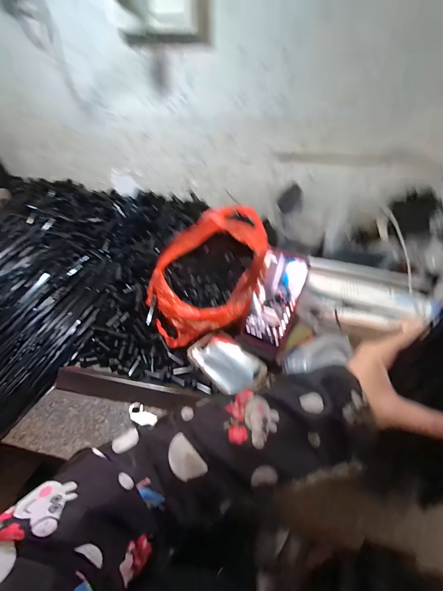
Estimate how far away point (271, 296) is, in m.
0.489
